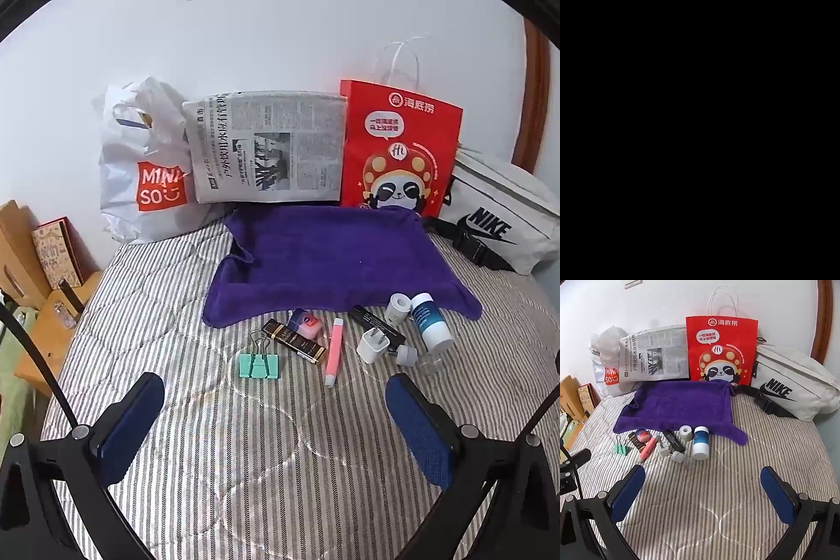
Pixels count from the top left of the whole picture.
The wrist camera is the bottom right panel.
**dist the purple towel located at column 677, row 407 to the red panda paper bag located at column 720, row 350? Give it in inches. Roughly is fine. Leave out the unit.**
9

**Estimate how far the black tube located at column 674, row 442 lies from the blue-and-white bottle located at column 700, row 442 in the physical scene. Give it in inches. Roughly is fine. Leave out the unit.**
3

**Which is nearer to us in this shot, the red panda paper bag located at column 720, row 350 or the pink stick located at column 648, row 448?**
pink stick

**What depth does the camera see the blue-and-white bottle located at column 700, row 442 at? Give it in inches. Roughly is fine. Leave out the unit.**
12

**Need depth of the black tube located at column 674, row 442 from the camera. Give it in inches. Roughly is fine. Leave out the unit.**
13

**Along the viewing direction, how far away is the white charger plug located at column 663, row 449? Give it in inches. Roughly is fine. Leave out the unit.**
12

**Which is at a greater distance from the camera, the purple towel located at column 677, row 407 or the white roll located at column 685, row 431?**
purple towel

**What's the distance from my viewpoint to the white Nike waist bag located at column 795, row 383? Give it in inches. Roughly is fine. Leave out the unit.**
13

